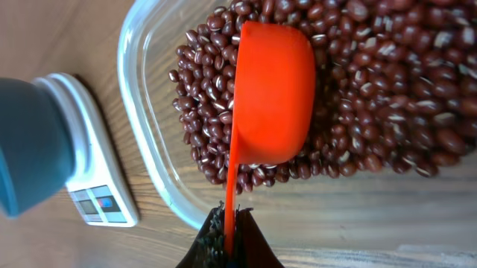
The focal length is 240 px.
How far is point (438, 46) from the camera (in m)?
0.077
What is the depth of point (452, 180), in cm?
11.6
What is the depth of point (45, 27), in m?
0.350
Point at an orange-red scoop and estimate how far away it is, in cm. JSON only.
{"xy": [273, 96], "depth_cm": 9.3}
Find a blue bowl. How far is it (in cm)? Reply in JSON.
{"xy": [37, 158], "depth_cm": 24.4}
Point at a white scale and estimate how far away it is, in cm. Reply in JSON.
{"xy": [97, 187], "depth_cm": 31.4}
